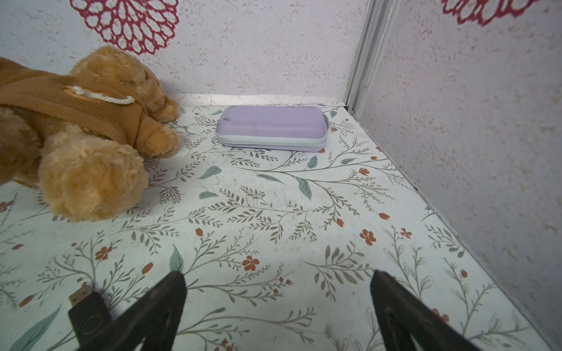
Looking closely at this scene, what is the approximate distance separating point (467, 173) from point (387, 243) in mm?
178

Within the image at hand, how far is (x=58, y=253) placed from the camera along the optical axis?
0.601 ft

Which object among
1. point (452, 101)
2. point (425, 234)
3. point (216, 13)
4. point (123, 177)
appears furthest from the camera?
point (216, 13)

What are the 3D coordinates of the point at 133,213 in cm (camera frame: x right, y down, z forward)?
(-16.1, 4.3, 21.8)

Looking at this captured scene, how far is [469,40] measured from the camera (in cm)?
26.6

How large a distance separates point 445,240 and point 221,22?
18.57 inches

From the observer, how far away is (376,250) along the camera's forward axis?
0.672 ft

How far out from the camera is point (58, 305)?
6.13 inches

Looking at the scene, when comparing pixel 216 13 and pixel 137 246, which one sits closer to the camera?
pixel 137 246

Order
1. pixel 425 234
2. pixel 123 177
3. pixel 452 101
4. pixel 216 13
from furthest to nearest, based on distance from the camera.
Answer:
1. pixel 216 13
2. pixel 452 101
3. pixel 425 234
4. pixel 123 177

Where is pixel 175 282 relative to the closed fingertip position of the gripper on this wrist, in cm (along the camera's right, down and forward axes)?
(-4.7, -0.4, -0.7)

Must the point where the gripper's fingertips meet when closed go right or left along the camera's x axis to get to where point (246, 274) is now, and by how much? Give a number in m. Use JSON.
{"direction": "left", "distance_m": 0.031}

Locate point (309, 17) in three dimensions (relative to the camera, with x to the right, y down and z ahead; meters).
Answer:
(0.061, -0.283, 0.385)

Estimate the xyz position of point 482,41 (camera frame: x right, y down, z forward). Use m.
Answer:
(0.262, -0.156, 0.251)

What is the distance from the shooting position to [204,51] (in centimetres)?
39.6

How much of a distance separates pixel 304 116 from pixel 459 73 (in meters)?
0.223

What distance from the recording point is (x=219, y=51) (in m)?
0.399

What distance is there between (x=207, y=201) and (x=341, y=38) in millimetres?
407

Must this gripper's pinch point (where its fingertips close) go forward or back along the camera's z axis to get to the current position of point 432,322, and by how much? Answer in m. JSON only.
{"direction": "back", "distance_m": 0.031}

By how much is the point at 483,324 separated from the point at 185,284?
236mm

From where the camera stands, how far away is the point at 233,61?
1.355 ft

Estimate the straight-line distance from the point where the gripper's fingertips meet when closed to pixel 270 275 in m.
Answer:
0.094

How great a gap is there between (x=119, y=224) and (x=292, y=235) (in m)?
0.183

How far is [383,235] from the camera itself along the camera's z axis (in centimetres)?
21.7

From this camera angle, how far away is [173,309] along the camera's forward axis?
87mm

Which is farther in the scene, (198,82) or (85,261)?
(198,82)

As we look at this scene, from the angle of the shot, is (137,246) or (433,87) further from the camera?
(433,87)
